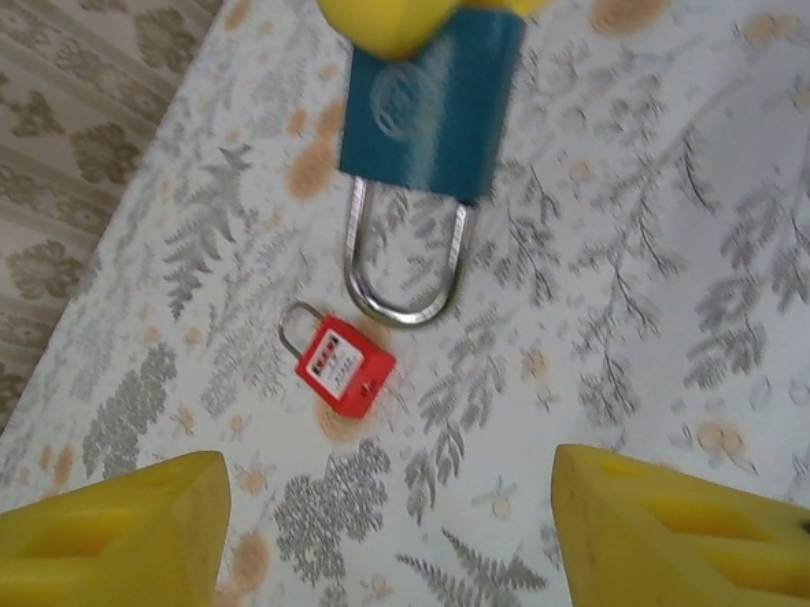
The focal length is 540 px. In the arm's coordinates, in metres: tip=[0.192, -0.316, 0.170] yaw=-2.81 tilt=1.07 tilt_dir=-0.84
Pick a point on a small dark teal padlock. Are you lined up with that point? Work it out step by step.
Small dark teal padlock: pixel (424, 119)
Going straight down, the gripper lands at: (615, 517)
Error right in the image ≈ 0.030 m (measured parallel to the ground, though from here the point appears left of the landing spot)
Error up in the image ≈ 0.039 m
Image right, in the arm's axes = (cos(yaw), sin(yaw)) = (cos(-2.81), sin(-2.81)) = (-0.946, -0.326)
Image up, in the arm's axes = (-sin(yaw), cos(yaw)) = (0.326, -0.946)
Move = error right · image right + error up · image up = 0.030 · (-0.946, -0.326) + 0.039 · (0.326, -0.946) = (-0.016, -0.047) m
New position = tip + move = (0.192, -0.316) + (-0.016, -0.047) = (0.176, -0.363) m
Distance to move = √((-0.016)² + (-0.047)²) = 0.050 m
Lined up (within 0.02 m)? 0.050 ≥ 0.02, so no
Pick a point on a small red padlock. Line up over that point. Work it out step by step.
Small red padlock: pixel (346, 367)
Going straight down, the gripper lands at: (615, 517)
Error right in the image ≈ -0.114 m
Error up in the image ≈ 0.076 m
Image right, in the arm's axes = (cos(yaw), sin(yaw)) = (cos(-2.81), sin(-2.81)) = (-0.946, -0.326)
Image up, in the arm's axes = (-sin(yaw), cos(yaw)) = (0.326, -0.946)
Move = error right · image right + error up · image up = -0.114 · (-0.946, -0.326) + 0.076 · (0.326, -0.946) = (0.133, -0.035) m
New position = tip + move = (0.192, -0.316) + (0.133, -0.035) = (0.325, -0.351) m
Distance to move = √(0.133² + (-0.035)²) = 0.138 m
Lined up before the move (within 0.02 m)? 0.138 ≥ 0.02, so no
